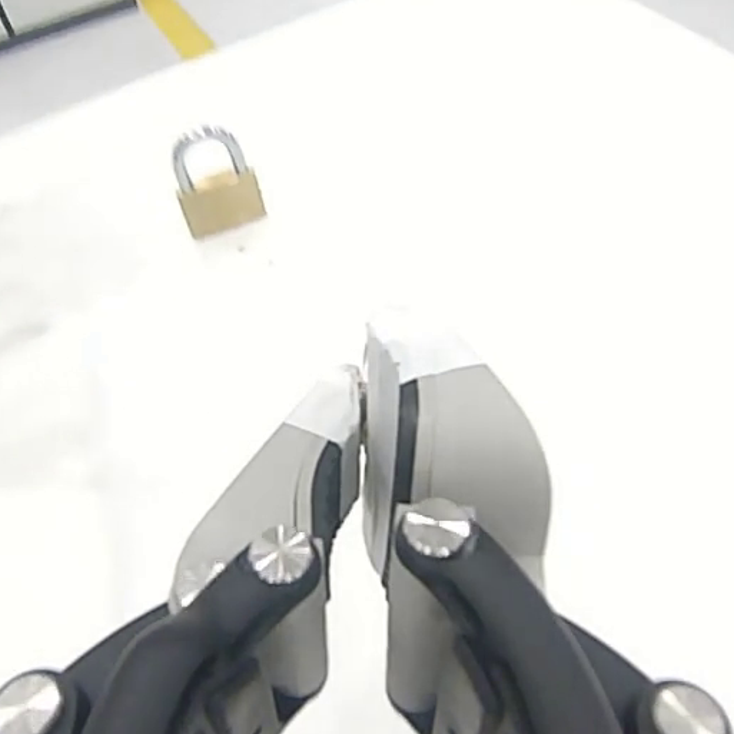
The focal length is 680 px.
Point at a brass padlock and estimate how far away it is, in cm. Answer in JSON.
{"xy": [216, 189], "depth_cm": 37.2}
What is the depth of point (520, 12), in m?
0.493
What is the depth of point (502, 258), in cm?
35.1
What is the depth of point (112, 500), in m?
0.294
